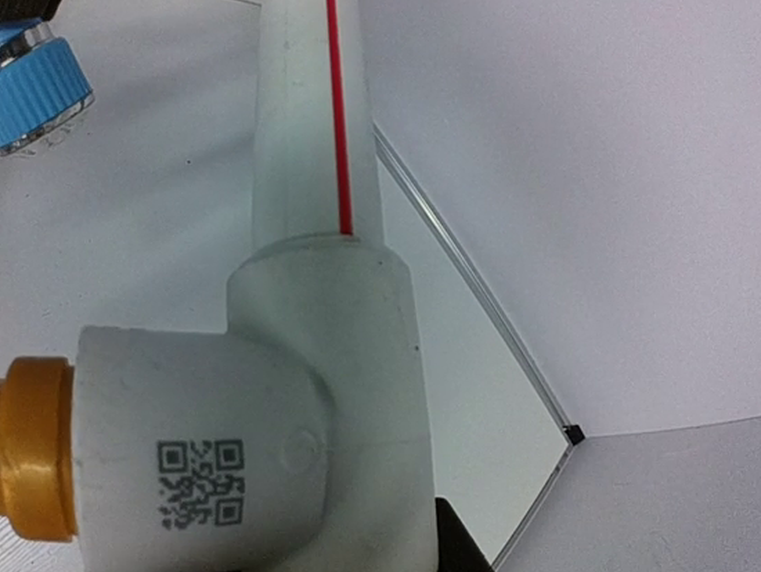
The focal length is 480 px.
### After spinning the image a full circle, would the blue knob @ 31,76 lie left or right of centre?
left

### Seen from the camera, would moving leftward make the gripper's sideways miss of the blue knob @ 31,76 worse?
no

